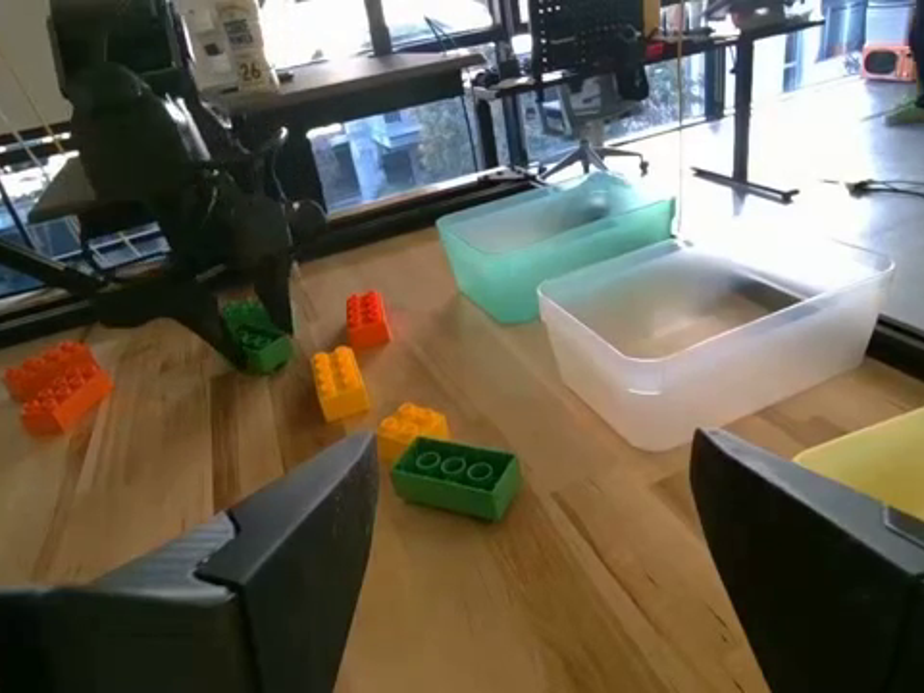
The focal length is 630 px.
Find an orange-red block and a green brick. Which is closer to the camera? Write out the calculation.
Orange-red block: at (368, 330), depth ~ 51.7 cm
Green brick: at (466, 487), depth ~ 32.0 cm
Depths: 32.0 < 51.7
Closer to the camera: green brick
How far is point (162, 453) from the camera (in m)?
0.430
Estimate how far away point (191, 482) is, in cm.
39.6
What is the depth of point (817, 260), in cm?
41.2
